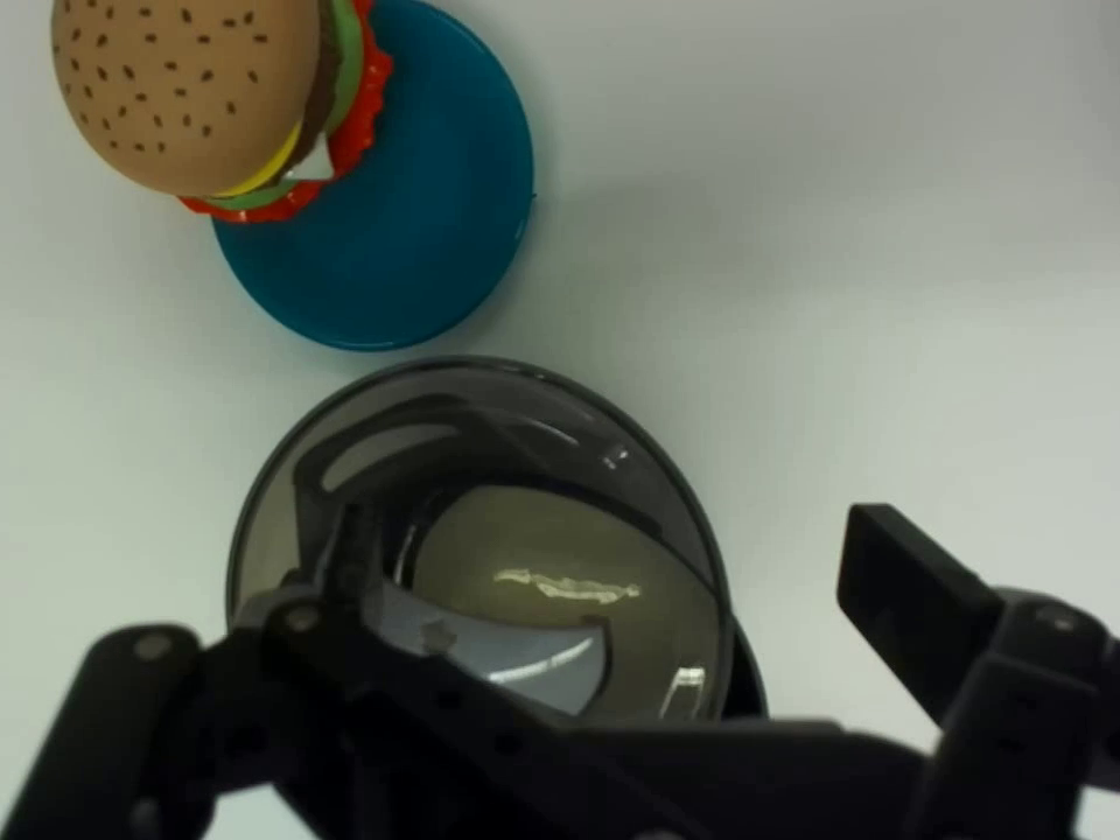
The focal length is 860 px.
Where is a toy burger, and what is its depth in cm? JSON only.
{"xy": [218, 89], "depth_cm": 18.6}
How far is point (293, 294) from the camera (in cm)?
25.6
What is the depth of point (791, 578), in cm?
24.9
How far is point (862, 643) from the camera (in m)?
0.248
